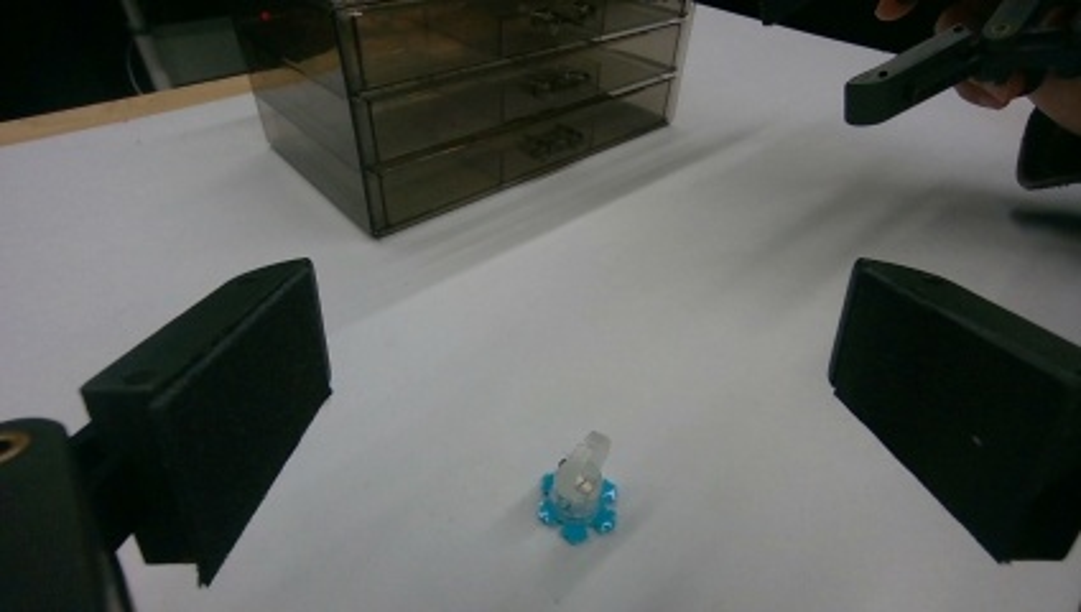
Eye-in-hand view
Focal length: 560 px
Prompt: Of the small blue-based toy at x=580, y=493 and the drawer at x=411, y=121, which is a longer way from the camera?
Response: The drawer

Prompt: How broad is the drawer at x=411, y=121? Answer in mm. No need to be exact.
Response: About 27 mm

